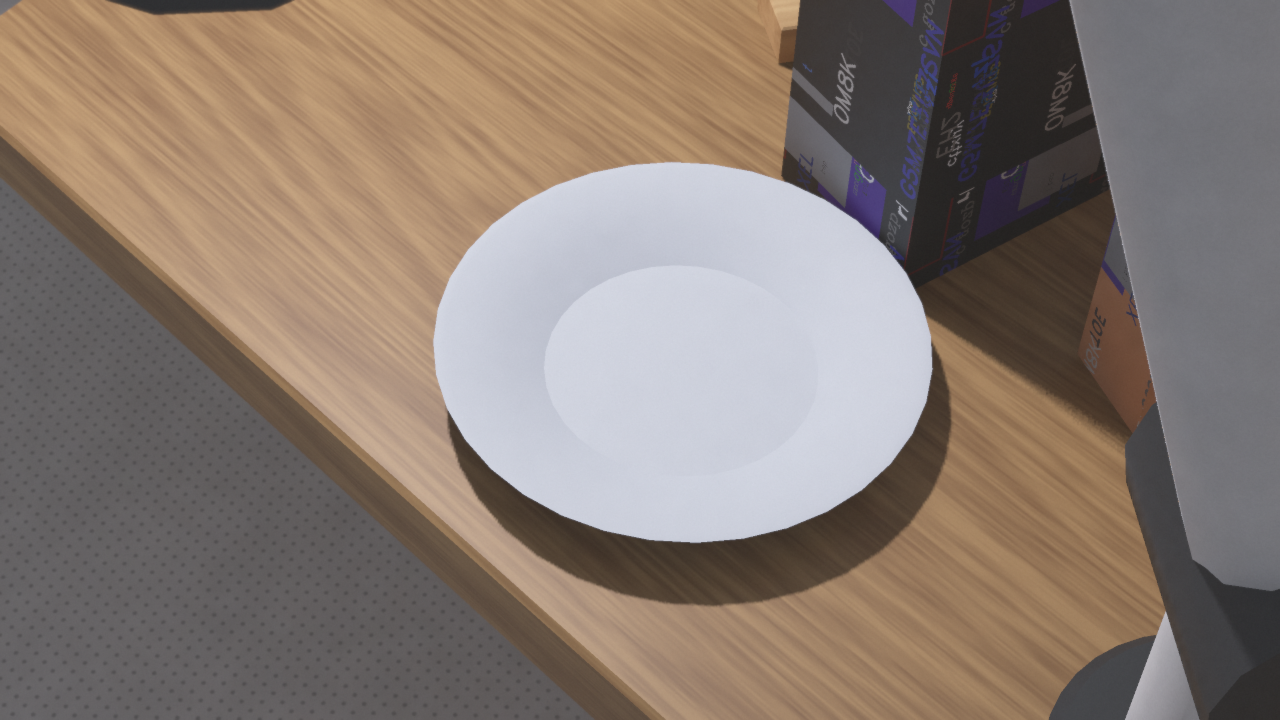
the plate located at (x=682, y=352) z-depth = 67 cm
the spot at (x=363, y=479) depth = 65 cm
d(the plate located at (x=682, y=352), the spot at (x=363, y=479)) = 10 cm
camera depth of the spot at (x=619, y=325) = 68 cm
